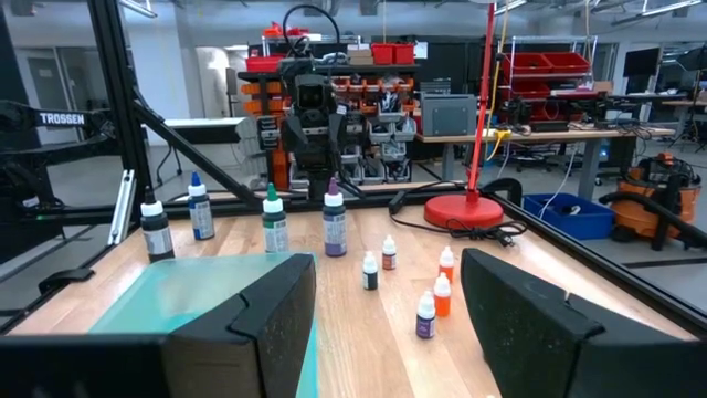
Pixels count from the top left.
### If the end effector wanted to touch the small whitish food-coloring bottle at (x=425, y=307), how should it shift along each of its own axes, in meters?
Looks like 0.059 m right, 0.169 m down and 0.201 m forward.

### Move the jaws to point at the white cap at (x=443, y=289): how far each way, in meters?
Move 0.086 m right and 0.174 m down.

### How much further along its pointing direction must the tool tip go to reach the level of the white cap at (x=443, y=289), in meters?
Something like 0.239 m.

